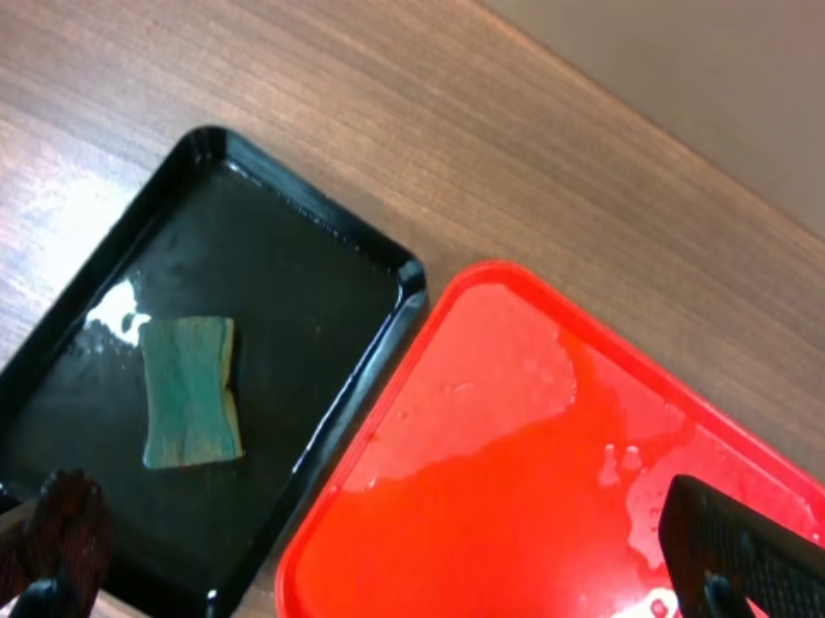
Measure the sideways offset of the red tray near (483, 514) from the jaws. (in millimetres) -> 71 to the right
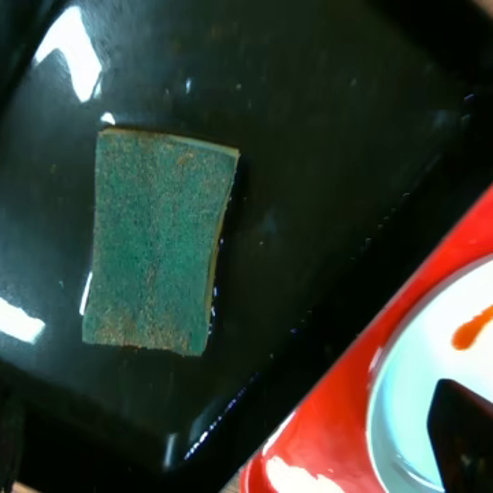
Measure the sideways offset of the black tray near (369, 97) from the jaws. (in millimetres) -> 63 to the right
